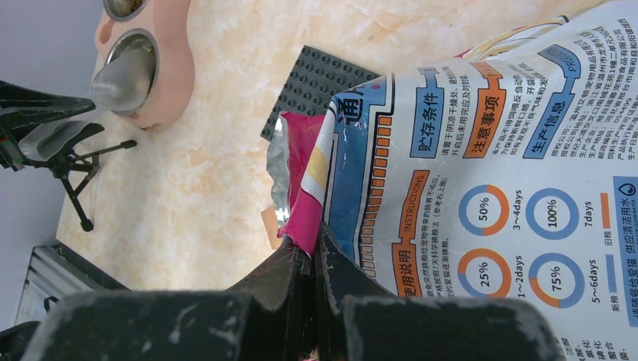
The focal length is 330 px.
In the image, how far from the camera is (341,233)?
0.163m

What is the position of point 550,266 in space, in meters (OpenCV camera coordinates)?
(0.127, 0.048, 0.178)

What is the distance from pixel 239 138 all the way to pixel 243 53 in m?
0.122

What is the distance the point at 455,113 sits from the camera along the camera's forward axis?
0.163 meters

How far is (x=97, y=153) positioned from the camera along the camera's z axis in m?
0.545

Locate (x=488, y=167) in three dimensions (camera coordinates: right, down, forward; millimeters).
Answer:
(93, -7, 180)

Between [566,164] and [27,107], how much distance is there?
0.484 m

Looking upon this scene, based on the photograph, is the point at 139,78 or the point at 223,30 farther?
the point at 223,30

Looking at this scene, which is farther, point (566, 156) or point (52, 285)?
point (52, 285)

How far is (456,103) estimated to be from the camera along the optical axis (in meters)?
0.162

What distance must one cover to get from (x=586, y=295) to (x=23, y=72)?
0.820 metres

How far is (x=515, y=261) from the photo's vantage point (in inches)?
7.06

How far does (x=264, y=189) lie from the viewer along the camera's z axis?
0.430 m

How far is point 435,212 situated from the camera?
0.599ft

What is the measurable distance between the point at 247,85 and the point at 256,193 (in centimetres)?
15.1

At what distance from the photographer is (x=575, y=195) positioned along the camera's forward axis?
181mm

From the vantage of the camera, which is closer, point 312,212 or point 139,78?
point 312,212
